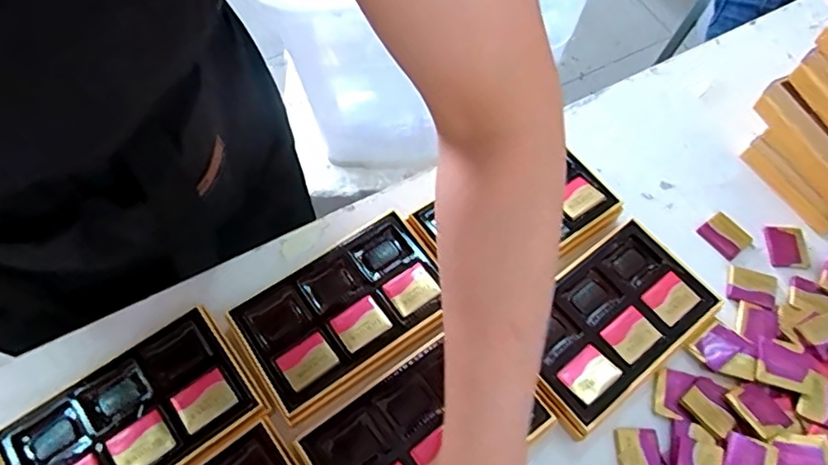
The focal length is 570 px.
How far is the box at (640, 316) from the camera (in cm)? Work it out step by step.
Edge pixels: (537, 389), (678, 260)
True size ≈ 15.6 cm
Size in pixels = sqrt((678 - 537)^2 + (389 - 260)^2) = 191 px
Distance from the camera = focal length * true size / size in pixels = 570 * 15.6 / 191 = 46.6 cm
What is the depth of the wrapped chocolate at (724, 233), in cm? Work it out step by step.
Edge pixels: (707, 220), (742, 250)
True size ≈ 4.2 cm
Size in pixels = sqrt((742 - 707)^2 + (250 - 220)^2) = 46 px
Distance from the camera = focal length * true size / size in pixels = 570 * 4.2 / 46 = 52.0 cm
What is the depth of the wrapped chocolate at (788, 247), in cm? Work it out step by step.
Edge pixels: (766, 247), (807, 247)
True size ≈ 3.7 cm
Size in pixels = 807 - 766 = 41 px
Distance from the camera = focal length * true size / size in pixels = 570 * 3.7 / 41 = 51.4 cm
